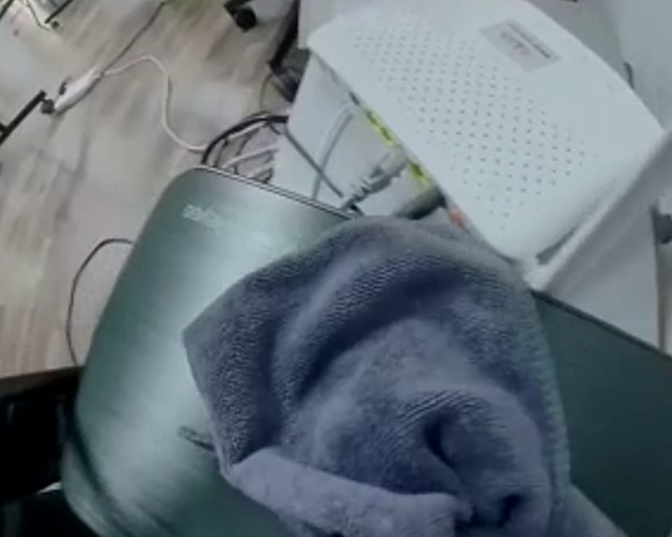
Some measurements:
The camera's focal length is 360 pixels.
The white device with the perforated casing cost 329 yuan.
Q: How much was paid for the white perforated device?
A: 329 yuan
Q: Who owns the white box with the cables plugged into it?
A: The photo can't tell me that.
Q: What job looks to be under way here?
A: It looks like a shiny brushed-metal surface is being wiped with a cloth.
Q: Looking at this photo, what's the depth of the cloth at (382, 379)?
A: 10.3 cm
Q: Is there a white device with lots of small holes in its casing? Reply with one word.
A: Yes
